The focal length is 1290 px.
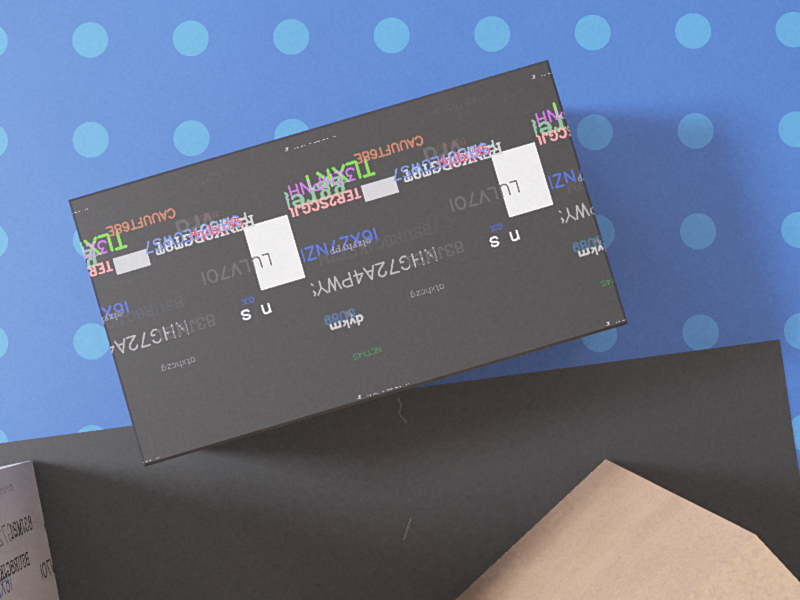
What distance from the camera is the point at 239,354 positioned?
1.106 feet

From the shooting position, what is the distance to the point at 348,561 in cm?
40.1

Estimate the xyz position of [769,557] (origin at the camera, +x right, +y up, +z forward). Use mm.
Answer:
(66, -46, 233)

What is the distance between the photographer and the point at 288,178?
1.113 ft

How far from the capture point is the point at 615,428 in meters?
0.403

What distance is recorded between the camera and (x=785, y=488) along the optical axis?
40.2cm

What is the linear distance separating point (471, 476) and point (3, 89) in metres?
0.191

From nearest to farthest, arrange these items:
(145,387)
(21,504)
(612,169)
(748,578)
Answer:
(748,578)
(145,387)
(21,504)
(612,169)

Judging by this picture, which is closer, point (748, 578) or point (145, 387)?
point (748, 578)

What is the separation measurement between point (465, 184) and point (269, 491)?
0.124m

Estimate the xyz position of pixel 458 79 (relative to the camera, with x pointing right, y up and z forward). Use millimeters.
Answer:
(18, 70, 408)

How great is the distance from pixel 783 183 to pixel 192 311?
192 millimetres

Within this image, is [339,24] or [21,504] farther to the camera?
[339,24]

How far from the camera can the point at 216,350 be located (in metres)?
0.337

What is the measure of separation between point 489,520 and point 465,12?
16.0 cm

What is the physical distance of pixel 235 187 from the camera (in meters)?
0.339

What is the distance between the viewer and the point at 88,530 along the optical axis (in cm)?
40.2
